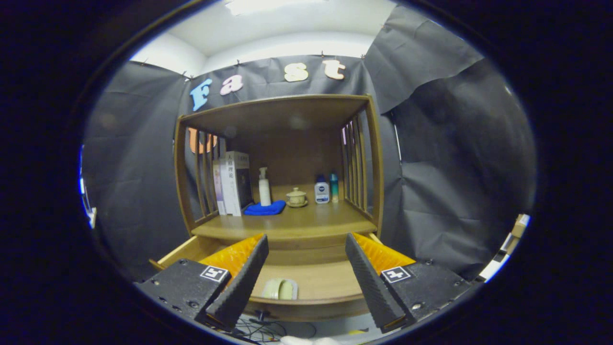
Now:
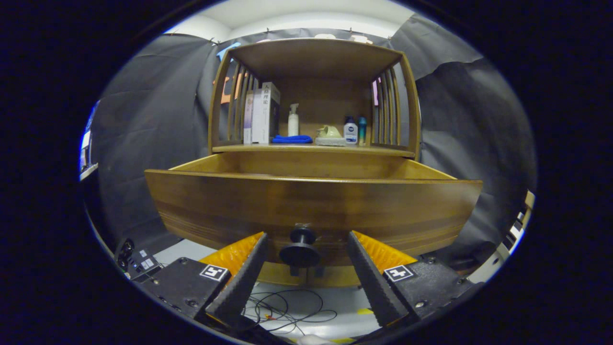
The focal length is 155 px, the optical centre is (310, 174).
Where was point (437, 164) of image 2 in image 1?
[418, 198]
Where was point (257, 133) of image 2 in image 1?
[230, 206]
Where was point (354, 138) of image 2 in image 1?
[326, 197]
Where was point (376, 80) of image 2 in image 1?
[345, 128]
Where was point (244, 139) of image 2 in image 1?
[219, 211]
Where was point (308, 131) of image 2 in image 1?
[280, 194]
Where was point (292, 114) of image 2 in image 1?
[262, 180]
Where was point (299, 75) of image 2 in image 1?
[264, 132]
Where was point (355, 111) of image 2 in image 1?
[326, 165]
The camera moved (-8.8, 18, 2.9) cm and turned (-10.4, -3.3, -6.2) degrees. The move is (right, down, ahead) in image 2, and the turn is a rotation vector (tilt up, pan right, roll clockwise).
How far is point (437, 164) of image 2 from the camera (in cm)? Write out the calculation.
In image 1: (418, 198)
Lens distortion: too large to triangulate
Depth by eye ≈ 68.6 cm
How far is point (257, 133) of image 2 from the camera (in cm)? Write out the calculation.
In image 1: (230, 206)
Lens distortion: too large to triangulate
Depth by eye ≈ 52.2 cm
